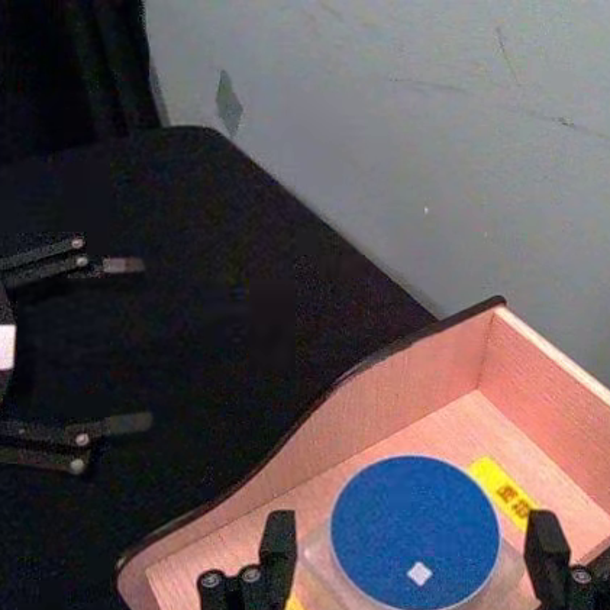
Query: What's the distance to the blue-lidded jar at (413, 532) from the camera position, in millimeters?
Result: 173
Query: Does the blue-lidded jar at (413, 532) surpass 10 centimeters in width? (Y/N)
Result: N
